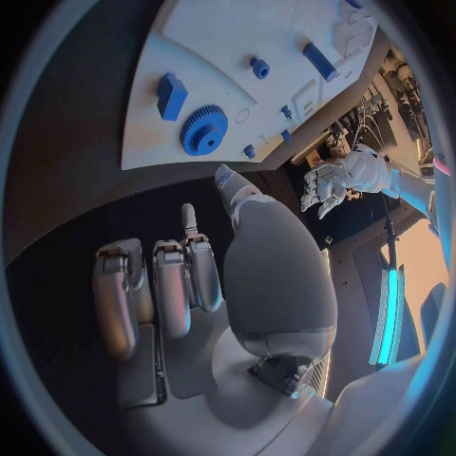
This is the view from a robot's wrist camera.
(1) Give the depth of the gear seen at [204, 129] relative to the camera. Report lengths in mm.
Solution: 123 mm
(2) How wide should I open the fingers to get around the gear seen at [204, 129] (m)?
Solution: 0.055 m
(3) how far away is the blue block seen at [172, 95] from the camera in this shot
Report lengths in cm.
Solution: 6.3 cm
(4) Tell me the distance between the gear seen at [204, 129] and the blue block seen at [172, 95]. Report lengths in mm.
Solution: 63 mm
